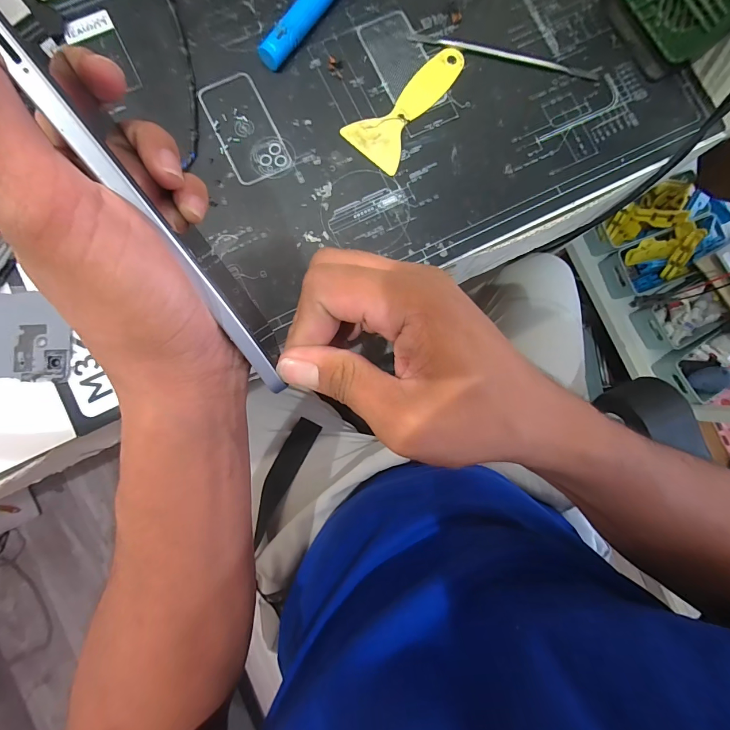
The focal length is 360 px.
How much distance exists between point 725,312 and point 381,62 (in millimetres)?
871

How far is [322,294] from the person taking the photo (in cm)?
14.4

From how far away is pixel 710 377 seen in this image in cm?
73.0

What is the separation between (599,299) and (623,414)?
499 mm

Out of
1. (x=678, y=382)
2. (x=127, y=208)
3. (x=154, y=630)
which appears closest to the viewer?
(x=127, y=208)

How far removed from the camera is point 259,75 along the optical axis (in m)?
0.30

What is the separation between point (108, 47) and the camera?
29.9 cm

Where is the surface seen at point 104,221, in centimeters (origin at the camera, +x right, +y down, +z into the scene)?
(-7.5, -4.1, 10.3)

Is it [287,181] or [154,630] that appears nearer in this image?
[154,630]

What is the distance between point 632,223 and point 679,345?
279 millimetres

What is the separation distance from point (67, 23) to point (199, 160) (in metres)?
0.15

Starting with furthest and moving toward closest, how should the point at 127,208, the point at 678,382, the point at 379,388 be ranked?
the point at 678,382, the point at 379,388, the point at 127,208

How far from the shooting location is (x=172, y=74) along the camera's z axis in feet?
0.98

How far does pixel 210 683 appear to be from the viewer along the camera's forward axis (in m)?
0.21

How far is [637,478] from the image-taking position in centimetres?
17.3

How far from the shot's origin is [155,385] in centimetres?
13.1

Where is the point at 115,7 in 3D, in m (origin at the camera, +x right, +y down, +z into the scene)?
(-0.209, -0.300, 0.301)

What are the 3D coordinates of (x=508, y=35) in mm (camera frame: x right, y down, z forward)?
(125, -286, 313)

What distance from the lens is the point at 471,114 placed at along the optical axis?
0.31 m

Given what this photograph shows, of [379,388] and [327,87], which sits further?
[327,87]

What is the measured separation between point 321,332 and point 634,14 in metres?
0.41

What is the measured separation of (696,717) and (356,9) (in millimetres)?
492

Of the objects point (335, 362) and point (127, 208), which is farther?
point (335, 362)
